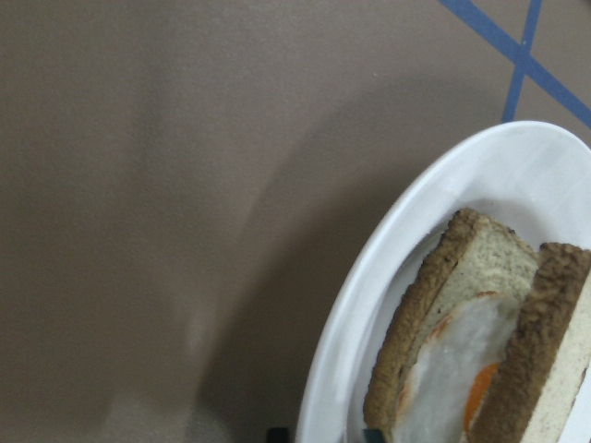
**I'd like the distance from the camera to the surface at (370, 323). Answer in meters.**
0.154 meters

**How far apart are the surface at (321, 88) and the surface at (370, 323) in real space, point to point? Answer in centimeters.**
8.4 centimeters

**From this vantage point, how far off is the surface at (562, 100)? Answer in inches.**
9.3 inches

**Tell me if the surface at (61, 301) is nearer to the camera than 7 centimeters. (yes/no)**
no

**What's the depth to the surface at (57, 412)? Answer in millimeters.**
115 millimeters

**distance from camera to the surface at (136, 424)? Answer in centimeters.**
12.7 centimeters

